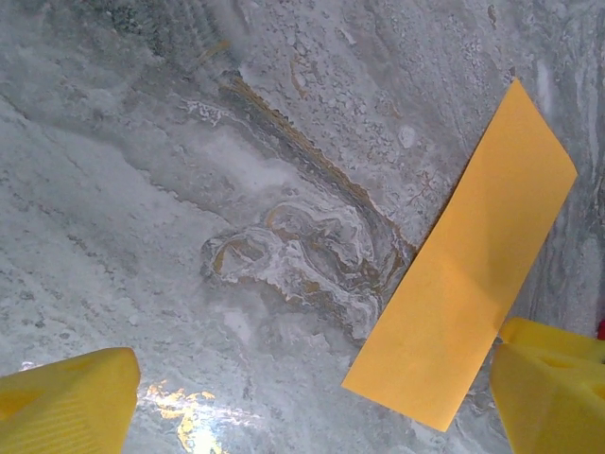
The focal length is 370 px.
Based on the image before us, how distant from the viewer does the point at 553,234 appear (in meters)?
0.262

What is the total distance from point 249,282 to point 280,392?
5.7cm

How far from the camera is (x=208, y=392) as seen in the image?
152 mm

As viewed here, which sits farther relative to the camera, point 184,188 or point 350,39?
point 350,39

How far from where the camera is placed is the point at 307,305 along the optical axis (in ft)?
0.551

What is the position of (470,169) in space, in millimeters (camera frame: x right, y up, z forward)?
(90, 32, 204)

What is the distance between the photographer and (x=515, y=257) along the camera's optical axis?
0.243 metres

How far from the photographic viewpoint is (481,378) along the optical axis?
251 mm

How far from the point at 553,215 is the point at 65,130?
0.939 feet

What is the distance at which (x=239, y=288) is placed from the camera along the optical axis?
15.0 cm

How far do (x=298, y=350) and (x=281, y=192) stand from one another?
2.89 inches

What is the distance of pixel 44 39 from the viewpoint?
0.345ft

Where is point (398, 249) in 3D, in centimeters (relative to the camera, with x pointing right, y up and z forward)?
(4.6, -1.1, 18.9)

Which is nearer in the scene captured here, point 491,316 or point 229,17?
point 229,17

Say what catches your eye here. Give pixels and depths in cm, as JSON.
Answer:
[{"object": "sheet", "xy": [463, 284], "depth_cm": 22.1}]

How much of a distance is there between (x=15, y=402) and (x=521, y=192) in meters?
0.257

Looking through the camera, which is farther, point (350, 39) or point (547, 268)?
point (547, 268)

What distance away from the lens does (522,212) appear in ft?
0.778
